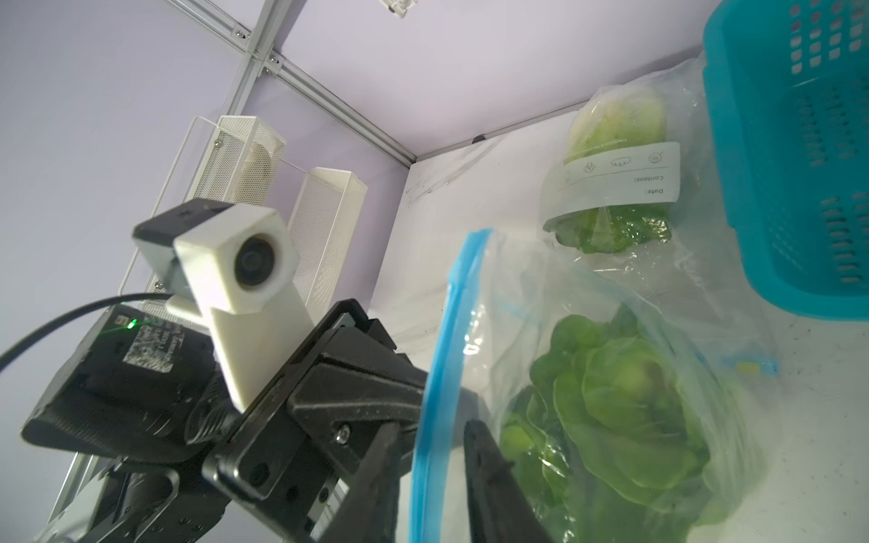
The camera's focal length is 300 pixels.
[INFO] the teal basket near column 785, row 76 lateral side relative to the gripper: right
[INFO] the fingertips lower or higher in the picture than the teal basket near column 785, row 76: lower
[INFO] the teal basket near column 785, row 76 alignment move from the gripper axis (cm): right 33.0, up 10.9
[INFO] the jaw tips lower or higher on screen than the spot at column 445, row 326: lower
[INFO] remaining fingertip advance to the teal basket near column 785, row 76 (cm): 26.6
